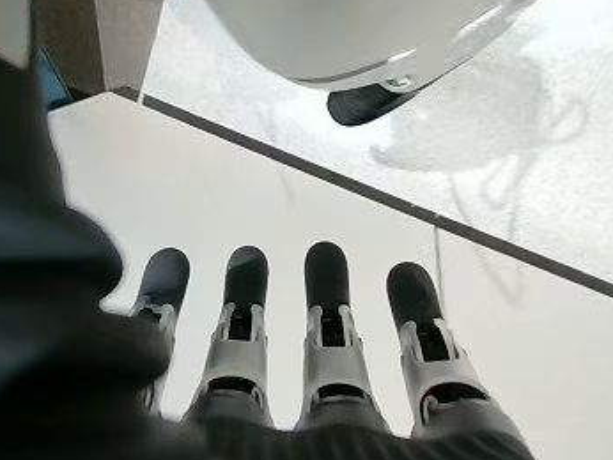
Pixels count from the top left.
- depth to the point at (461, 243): 56 centimetres
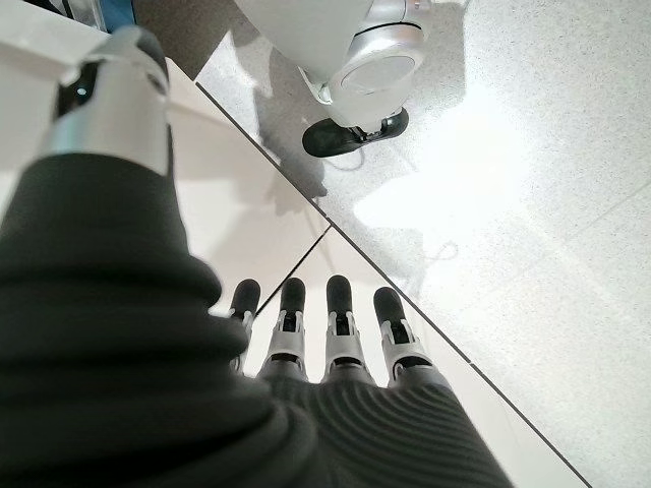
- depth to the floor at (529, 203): 52 centimetres
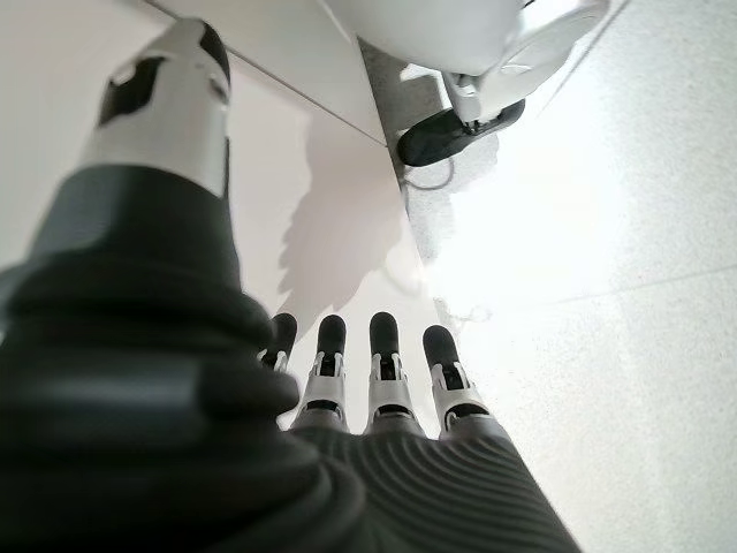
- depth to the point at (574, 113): 49 centimetres
